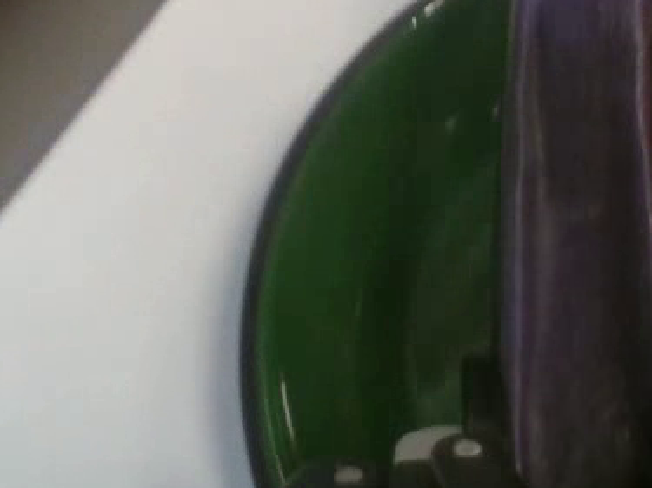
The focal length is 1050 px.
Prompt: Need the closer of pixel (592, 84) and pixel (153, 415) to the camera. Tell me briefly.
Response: Pixel (592, 84) is the nearer one.

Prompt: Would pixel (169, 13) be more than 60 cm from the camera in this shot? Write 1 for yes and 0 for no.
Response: 0

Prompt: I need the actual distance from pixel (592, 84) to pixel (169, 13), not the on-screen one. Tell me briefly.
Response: I'd say 17.2 cm.

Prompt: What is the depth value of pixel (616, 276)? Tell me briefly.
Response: It's roughly 17.1 cm from the lens.

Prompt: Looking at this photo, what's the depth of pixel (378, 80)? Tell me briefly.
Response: 26.9 cm, roughly.

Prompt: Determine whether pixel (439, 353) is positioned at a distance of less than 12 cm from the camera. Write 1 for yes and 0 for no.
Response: 0

